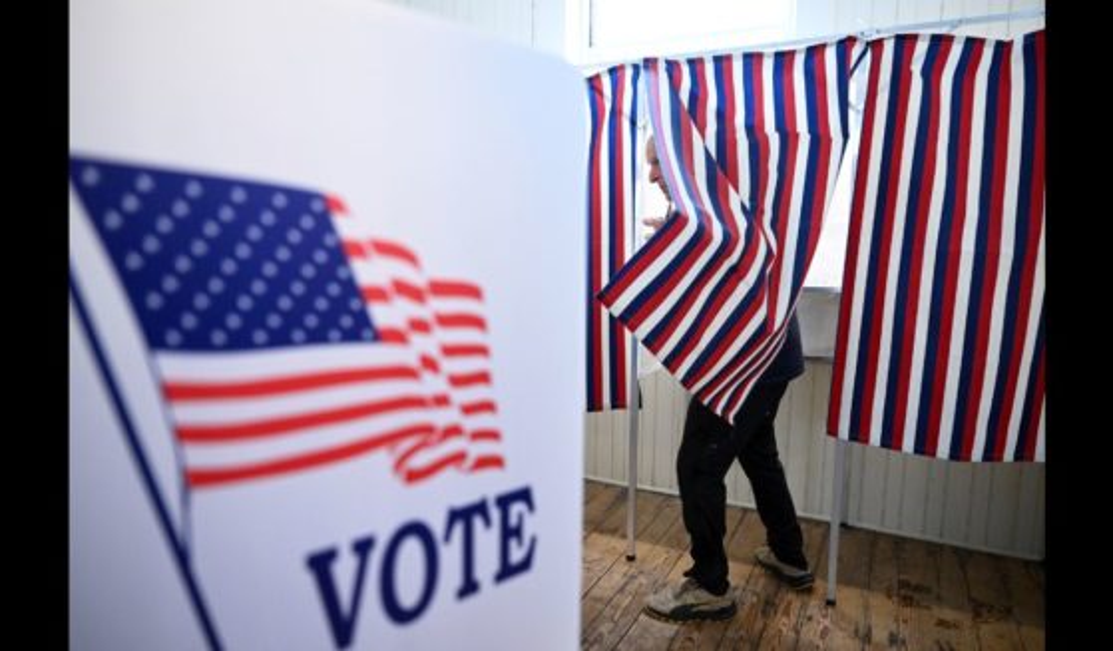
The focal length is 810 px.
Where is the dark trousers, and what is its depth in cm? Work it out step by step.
Location: (711, 486)
Edge pixels: (723, 592), (757, 385)
Span in the image = √((757 − 723)² + (592 − 385)²) = 210 px
Real span ≈ 69.2 cm
Depth = focal length × real span ÷ span in the image = 810 × 69.2 ÷ 210 = 266.9 cm
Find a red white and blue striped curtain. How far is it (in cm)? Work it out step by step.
Location: (944, 251)
Edge pixels: (936, 454), (956, 40)
Span in the image = √((956 − 936)² + (454 − 40)²) = 414 px
Real span ≈ 126.2 cm
Depth = focal length × real span ÷ span in the image = 810 × 126.2 ÷ 414 = 246.9 cm
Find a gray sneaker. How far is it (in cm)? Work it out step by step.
Location: (689, 604)
Edge pixels: (646, 602), (737, 608)
Span in the image = √((737 − 646)² + (608 − 602)²) = 91 px
Real span ≈ 30.1 cm
Depth = focal length × real span ÷ span in the image = 810 × 30.1 ÷ 91 = 267.9 cm
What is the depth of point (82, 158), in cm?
87.6
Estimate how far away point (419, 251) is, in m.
1.028
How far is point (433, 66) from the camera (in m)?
1.022
